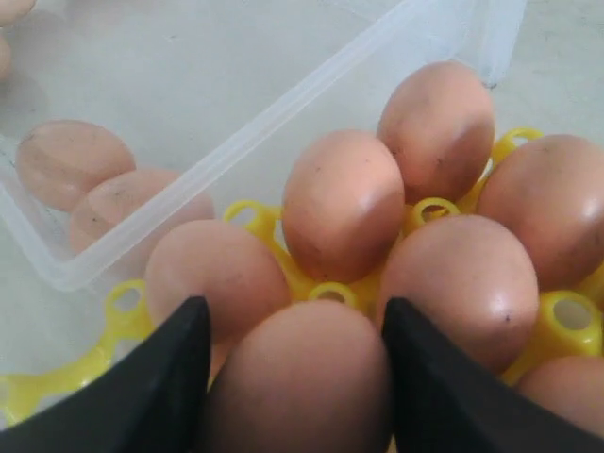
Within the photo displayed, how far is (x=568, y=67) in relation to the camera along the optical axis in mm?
263

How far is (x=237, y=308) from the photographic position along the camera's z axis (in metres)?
0.124

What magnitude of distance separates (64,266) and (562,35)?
291 mm

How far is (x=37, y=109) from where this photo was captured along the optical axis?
0.294 metres

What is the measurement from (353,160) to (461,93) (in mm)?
48

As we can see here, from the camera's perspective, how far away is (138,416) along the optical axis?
0.069 metres

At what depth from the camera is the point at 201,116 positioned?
0.273 metres

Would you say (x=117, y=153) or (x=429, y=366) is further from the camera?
(x=117, y=153)

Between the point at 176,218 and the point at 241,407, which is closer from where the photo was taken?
the point at 241,407

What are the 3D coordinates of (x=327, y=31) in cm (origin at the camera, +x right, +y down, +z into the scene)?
(1.8, -11.5, 30.6)

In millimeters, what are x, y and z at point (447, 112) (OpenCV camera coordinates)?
(50, -32, 159)

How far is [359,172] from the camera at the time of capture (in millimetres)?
143

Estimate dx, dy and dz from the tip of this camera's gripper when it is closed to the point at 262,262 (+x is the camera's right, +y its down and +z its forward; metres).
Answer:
(-0.010, -0.016, 0.015)

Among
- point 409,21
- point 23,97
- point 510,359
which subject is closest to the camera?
point 510,359

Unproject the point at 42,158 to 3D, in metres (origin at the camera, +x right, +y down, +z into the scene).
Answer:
(-0.114, -0.022, 0.207)

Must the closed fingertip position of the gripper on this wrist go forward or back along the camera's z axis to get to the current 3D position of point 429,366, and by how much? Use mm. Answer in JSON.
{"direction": "back", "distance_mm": 35}

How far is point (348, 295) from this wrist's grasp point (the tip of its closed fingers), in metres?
0.028

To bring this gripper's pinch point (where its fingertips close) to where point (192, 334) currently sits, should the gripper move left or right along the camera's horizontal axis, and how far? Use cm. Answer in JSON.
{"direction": "left", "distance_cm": 2.2}

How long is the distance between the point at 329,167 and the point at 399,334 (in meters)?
0.060

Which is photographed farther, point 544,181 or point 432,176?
point 432,176

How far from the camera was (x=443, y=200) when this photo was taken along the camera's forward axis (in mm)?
159

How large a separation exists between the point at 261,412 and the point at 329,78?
135mm

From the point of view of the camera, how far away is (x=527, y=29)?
0.286 m

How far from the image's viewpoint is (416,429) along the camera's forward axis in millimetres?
92

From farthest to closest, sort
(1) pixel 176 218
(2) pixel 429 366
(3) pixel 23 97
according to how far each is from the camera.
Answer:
(3) pixel 23 97
(1) pixel 176 218
(2) pixel 429 366

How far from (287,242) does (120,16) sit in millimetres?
275

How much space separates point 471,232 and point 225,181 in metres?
0.091
